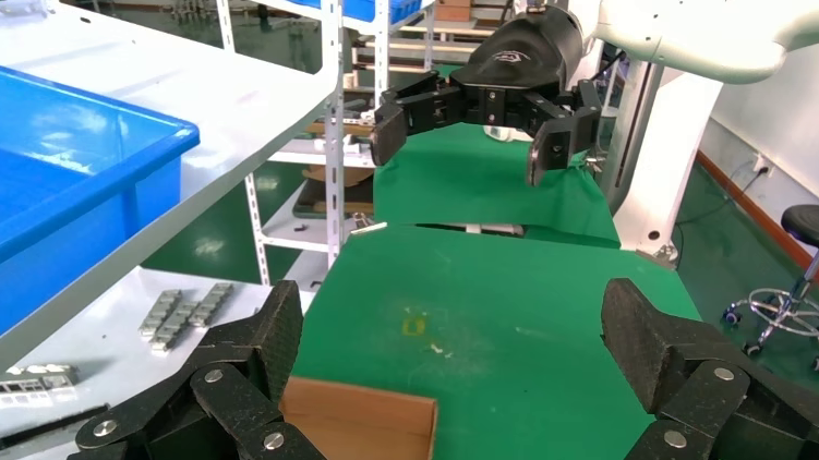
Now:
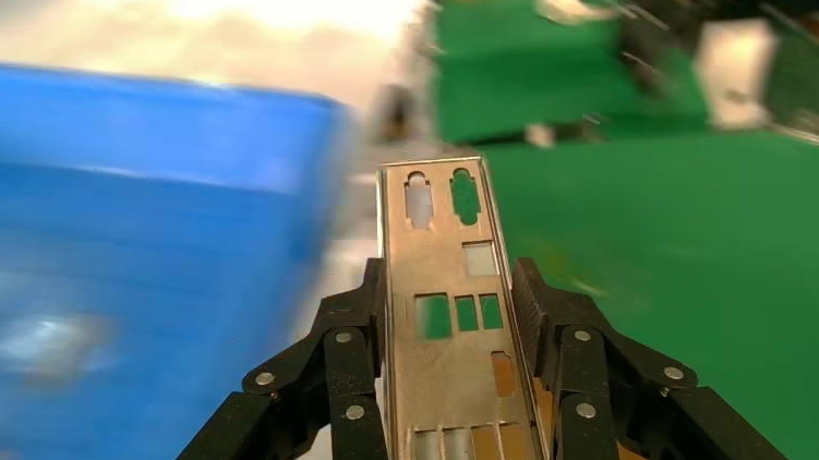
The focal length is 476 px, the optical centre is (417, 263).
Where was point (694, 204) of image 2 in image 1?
[556, 300]
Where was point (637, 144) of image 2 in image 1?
[527, 245]
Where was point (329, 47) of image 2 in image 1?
[254, 103]
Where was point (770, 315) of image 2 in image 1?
[586, 398]
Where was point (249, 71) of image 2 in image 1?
[177, 106]
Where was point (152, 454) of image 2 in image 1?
out of view
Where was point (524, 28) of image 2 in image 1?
[471, 139]
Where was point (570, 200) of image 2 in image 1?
[455, 278]
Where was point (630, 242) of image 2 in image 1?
[492, 320]
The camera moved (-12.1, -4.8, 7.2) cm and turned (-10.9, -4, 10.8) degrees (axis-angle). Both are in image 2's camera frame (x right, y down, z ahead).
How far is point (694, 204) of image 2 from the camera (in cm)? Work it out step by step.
Match in image 1: (556, 300)
Lens distortion: small
With the camera's turn undone = (556, 300) rotated by (10.9, 4, -10.8) degrees = (590, 179)
Parallax in x = 590 - 694 = -104 px
Pixels from centre = 590 - 417 = 173 px
Depth = (focal length · move right - pixels from centre · move ahead) / parallax = (476 · (-12.1) - 173 · 7.2) / (-104) = (-5759.6 - 1245.6) / (-104) = -7005.2 / (-104) = 67.4 cm
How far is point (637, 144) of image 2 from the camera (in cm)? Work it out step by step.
Match in image 1: (527, 245)
Lens distortion: small
With the camera's turn undone = (527, 245) rotated by (10.9, 4, -10.8) degrees = (552, 127)
Parallax in x = 552 - 637 = -85 px
Pixels from centre = 552 - 417 = 135 px
Depth = (focal length · move right - pixels from centre · move ahead) / parallax = (476 · (-12.1) - 135 · 7.2) / (-85) = (-5759.6 - 972) / (-85) = -6731.6 / (-85) = 79.2 cm
